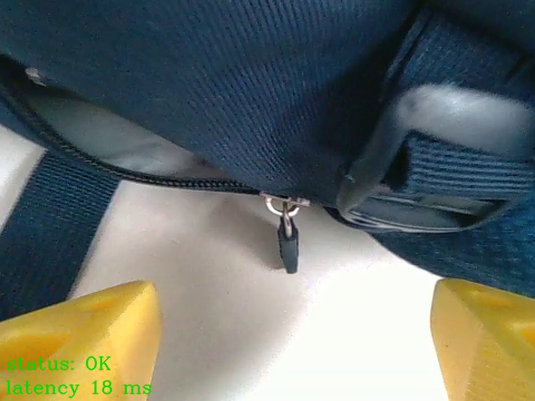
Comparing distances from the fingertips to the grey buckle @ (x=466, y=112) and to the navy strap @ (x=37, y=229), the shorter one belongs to the grey buckle.
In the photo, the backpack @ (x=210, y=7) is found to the left of the gripper.
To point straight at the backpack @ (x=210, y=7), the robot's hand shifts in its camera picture up.
